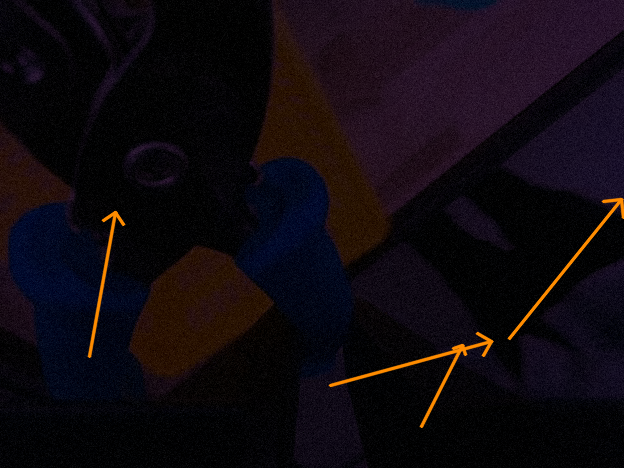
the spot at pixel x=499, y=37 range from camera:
0.214 m
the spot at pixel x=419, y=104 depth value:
0.219 m
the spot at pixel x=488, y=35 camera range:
0.211 m
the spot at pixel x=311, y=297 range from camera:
0.079 m
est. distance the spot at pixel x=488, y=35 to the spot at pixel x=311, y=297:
0.191 m
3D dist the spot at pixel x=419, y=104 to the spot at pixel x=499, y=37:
0.049 m
